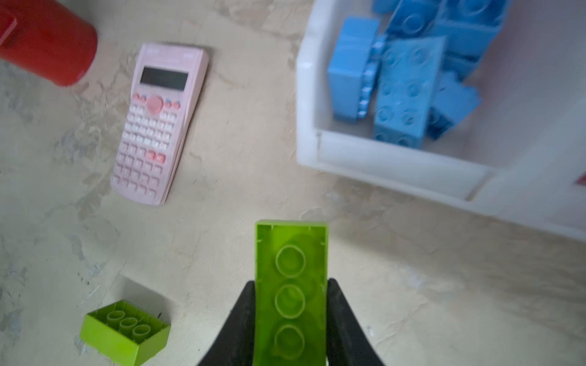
the blue bin @ (380, 159) distance to camera - 12.4 cm
3D distance between the blue bin @ (380, 159) and pixel (63, 102) - 39.9 cm
pixel (106, 322) z-depth - 18.6 cm
distance camera to pixel (247, 247) - 18.1 cm
depth order pixel (72, 213) vs pixel (382, 244) - farther - Pixel (72, 213)
distance from camera to pixel (63, 102) - 27.6 cm
pixel (72, 213) / pixel (247, 247) distance - 23.0 cm
viewer distance to pixel (134, 152) - 21.1 cm
